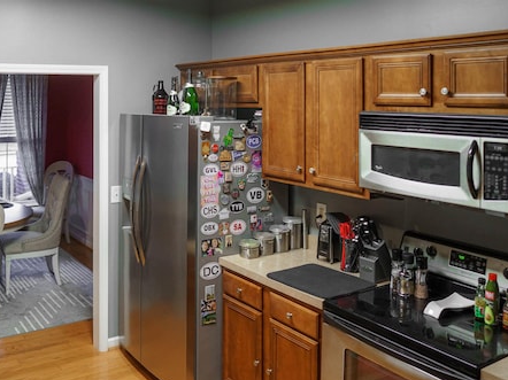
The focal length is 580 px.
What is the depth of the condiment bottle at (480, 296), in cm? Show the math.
Opposite edges: (482, 277), (478, 321)
True size ~ 17.9 cm
Size in the image = sqrt((482 - 478)**2 + (321 - 277)**2) = 44 px
Depth = focal length * true size / size in the image = 580 * 17.9 / 44 = 236.0 cm
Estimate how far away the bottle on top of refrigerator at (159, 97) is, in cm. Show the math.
Opposite edges: (160, 79), (159, 114)
True size ~ 23.1 cm
Size in the image = sqrt((160 - 159)**2 + (114 - 79)**2) = 35 px
Depth = focal length * true size / size in the image = 580 * 23.1 / 35 = 382.8 cm
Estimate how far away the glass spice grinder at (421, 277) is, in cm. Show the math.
Opposite edges: (421, 255), (421, 300)
True size ~ 20.0 cm
Size in the image = 300 - 255 = 45 px
Depth = focal length * true size / size in the image = 580 * 20.0 / 45 = 257.8 cm
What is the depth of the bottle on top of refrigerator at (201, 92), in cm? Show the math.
Opposite edges: (199, 70), (204, 115)
True size ~ 27.8 cm
Size in the image = sqrt((204 - 199)**2 + (115 - 70)**2) = 45 px
Depth = focal length * true size / size in the image = 580 * 27.8 / 45 = 358.3 cm
